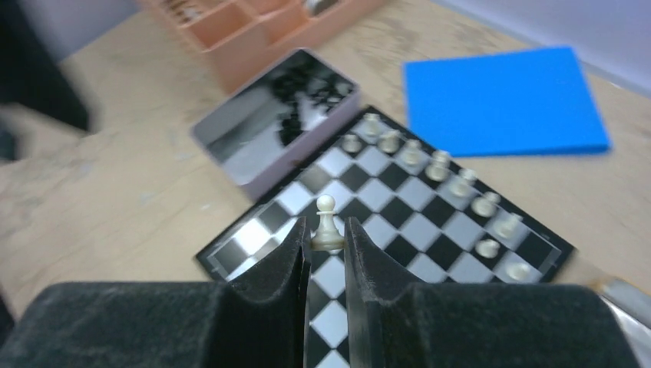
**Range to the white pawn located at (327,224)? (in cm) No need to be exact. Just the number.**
14

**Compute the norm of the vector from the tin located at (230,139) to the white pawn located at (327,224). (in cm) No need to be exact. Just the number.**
34

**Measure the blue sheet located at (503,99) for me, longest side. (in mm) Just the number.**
226

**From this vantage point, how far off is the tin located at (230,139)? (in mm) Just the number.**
445

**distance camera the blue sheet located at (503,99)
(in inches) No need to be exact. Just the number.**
17

